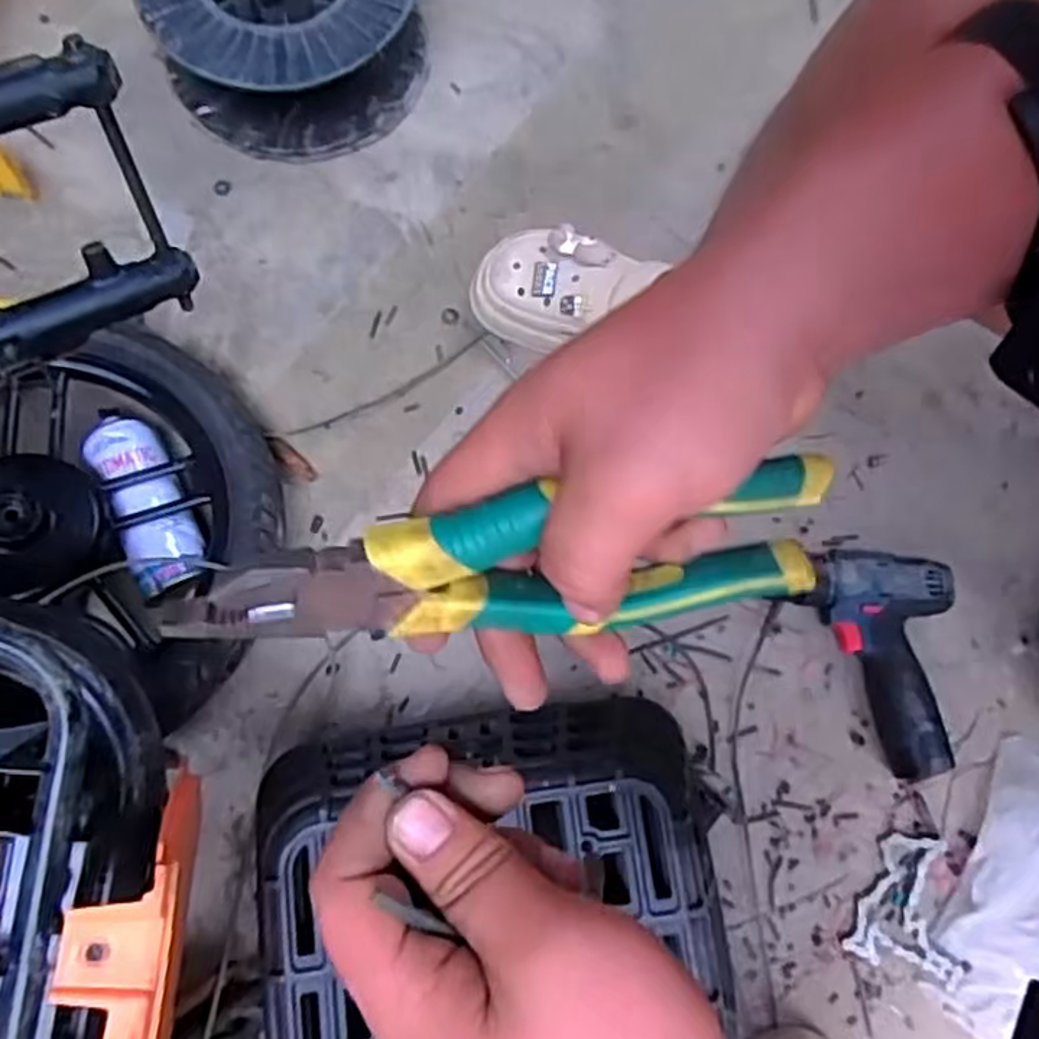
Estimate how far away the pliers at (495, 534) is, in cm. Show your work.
Edge pixels: (156, 613), (805, 551)
Actual span across the view ~ 19.6 cm
Span in pixels = sqrt((805 - 156)**2 + (613 - 551)**2) = 652 px
Focal length ~ 880 px
Depth = focal length * actual span / span in pixels = 880 * 19.6 / 652 = 26.5 cm
